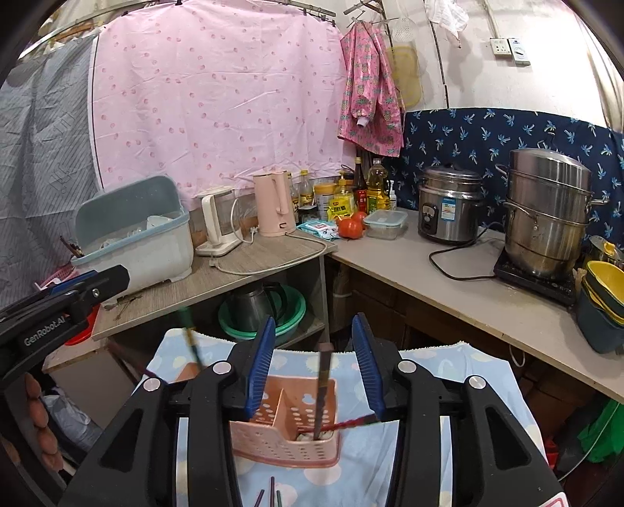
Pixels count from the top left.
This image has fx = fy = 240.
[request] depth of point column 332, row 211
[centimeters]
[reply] 100.4 cm
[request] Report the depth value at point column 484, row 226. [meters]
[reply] 0.898 m
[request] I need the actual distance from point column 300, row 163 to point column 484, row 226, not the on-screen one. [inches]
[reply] 35.6 in
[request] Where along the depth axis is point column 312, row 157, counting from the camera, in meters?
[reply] 1.106 m
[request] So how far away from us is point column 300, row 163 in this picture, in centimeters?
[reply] 106.7 cm
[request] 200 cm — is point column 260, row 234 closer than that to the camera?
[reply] Yes
